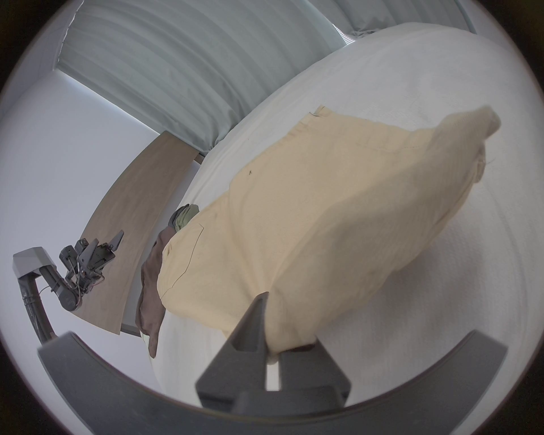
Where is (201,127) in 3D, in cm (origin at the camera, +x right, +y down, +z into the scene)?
(-58.6, -76.8, 104.9)

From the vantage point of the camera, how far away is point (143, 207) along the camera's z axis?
76.6 centimetres

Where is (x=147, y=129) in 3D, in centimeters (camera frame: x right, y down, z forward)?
(-111.2, -79.8, 94.6)

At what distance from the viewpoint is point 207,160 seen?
1.001 metres

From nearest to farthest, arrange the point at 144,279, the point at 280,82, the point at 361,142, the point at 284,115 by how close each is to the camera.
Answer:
the point at 361,142, the point at 284,115, the point at 144,279, the point at 280,82

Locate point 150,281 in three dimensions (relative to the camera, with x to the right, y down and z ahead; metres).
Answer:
(-0.371, 0.193, 0.350)

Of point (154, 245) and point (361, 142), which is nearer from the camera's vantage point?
point (361, 142)

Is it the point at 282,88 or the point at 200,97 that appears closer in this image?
the point at 282,88

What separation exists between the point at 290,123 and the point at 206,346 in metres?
0.410

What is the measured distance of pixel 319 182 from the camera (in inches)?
4.96

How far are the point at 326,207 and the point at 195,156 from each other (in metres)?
1.406

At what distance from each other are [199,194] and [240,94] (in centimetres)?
86.1

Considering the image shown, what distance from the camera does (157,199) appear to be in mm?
848

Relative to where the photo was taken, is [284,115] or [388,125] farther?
[284,115]

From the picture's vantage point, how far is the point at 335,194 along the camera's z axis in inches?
4.39

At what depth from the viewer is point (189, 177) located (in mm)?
1110

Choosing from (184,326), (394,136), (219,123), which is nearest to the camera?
(394,136)

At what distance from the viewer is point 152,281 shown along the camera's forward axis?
34.7cm

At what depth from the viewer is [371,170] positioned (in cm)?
9.9

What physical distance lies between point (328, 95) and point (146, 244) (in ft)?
3.545

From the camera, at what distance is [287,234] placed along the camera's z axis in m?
0.128

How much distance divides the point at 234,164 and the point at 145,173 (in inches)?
36.18

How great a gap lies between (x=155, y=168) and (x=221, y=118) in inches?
25.11
